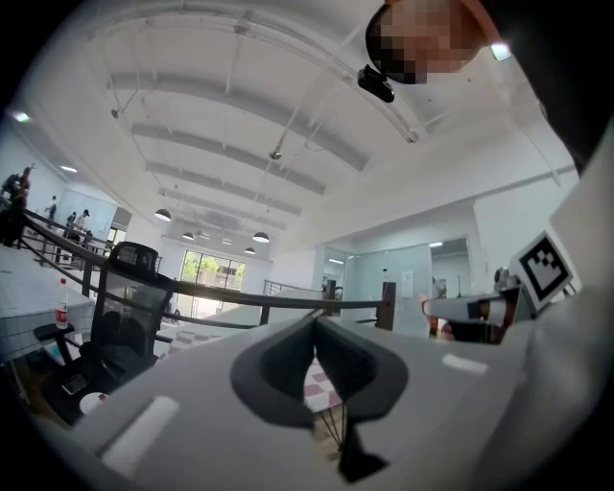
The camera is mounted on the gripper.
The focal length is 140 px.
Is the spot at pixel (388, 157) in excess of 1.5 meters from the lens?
yep
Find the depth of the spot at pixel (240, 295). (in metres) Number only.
0.88
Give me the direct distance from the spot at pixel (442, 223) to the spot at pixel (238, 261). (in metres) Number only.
6.69
